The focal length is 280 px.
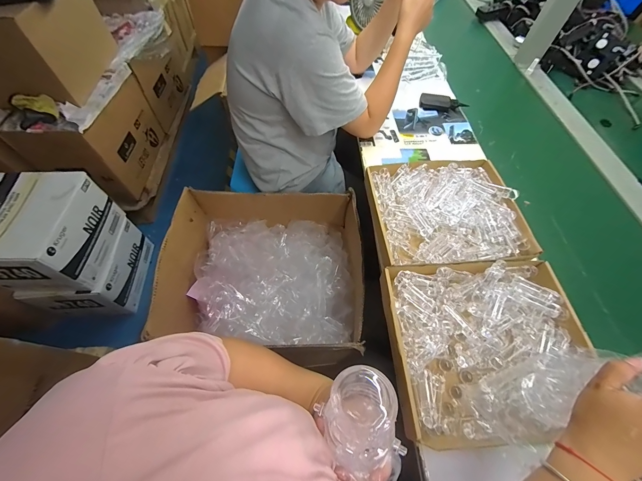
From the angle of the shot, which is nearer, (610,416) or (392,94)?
(610,416)

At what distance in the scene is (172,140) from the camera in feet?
5.867

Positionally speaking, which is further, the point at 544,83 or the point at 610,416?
the point at 544,83

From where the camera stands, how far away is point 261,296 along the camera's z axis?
2.568ft

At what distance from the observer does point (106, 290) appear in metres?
1.122

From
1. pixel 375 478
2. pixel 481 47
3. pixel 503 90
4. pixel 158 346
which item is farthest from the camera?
pixel 481 47

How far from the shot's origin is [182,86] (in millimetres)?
1936

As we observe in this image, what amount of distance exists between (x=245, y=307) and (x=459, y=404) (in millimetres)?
515

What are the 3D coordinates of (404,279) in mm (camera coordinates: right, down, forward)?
(157, 72, 521)

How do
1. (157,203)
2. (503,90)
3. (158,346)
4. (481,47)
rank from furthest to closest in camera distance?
(157,203) > (481,47) > (503,90) > (158,346)

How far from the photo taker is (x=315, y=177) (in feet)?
2.982

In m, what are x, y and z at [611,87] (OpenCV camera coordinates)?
(0.984, -0.520, 0.943)

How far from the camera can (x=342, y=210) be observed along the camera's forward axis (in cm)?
91.8

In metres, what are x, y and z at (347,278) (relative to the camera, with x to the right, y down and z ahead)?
(0.093, 0.131, 0.971)

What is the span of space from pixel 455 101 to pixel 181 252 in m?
0.942

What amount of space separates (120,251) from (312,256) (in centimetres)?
86.8

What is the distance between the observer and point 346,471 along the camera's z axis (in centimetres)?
31.6

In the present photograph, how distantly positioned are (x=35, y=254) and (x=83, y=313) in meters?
0.448

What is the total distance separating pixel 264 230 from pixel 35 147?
1105mm

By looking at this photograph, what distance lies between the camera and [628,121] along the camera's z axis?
87.3 centimetres

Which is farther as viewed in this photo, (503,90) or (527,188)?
(503,90)

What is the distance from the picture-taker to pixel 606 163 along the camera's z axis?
78.8 cm

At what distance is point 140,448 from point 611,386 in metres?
0.444
